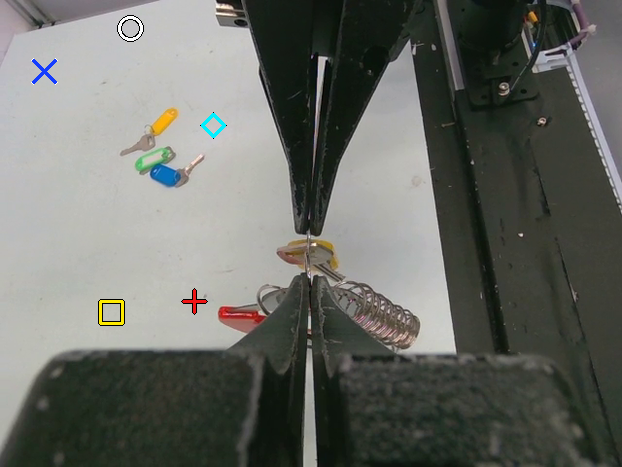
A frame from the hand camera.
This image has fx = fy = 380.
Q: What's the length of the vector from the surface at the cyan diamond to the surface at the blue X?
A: around 38.0cm
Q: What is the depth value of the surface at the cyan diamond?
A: around 50.4cm
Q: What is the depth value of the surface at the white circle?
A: around 63.7cm
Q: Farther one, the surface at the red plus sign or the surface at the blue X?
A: the surface at the blue X
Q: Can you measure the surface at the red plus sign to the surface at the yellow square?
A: around 10.5cm
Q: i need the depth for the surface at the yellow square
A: around 42.8cm
